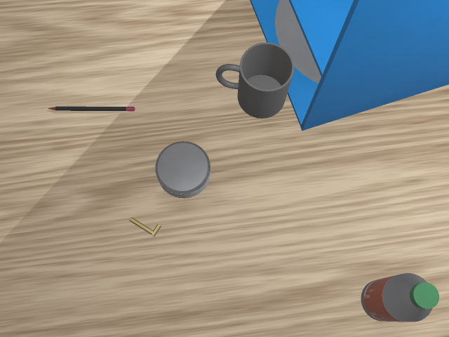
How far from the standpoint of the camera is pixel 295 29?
863mm

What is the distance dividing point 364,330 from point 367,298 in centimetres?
5.6

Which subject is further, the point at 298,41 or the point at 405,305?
the point at 298,41

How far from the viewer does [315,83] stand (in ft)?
2.775

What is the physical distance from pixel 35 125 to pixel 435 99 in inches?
26.17

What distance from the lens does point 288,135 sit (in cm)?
82.7

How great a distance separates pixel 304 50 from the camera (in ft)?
2.796

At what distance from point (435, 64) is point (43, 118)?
616 mm

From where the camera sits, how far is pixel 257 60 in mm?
801

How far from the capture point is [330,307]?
751 millimetres

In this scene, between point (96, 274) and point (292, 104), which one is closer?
point (96, 274)

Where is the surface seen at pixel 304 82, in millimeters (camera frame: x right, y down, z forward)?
(134, -144, 846)

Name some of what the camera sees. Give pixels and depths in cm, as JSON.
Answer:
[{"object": "mug", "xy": [262, 74], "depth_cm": 85.2}, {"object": "can", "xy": [183, 169], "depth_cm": 77.3}]

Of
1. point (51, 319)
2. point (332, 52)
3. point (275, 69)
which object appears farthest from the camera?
point (275, 69)

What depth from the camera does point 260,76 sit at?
33.56 inches

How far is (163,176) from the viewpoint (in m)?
0.770

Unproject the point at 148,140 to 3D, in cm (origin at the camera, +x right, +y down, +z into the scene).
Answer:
(-12.4, -4.6, 82.3)

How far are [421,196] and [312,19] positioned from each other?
1.103 feet
